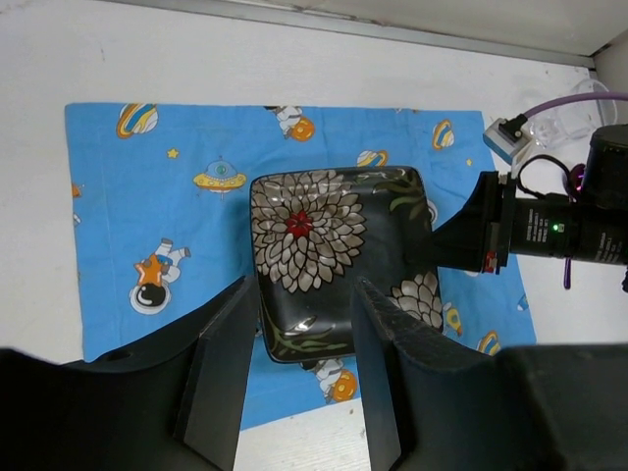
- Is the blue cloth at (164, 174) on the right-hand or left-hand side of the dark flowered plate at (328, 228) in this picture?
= left
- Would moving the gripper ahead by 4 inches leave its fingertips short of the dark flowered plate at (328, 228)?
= Yep.
